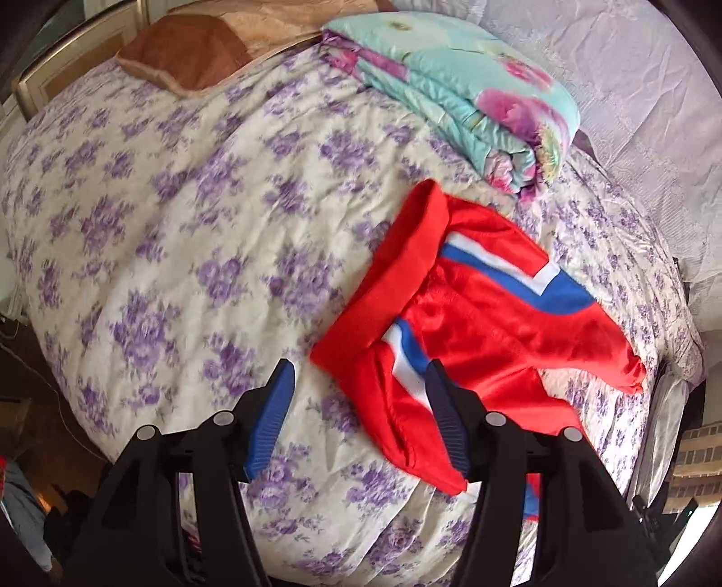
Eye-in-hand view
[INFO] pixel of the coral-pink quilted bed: coral-pink quilted bed not found
[INFO] the bed located at 190,235 distance from lens: 9 inches
[INFO] folded turquoise quilt pixel: 460,100
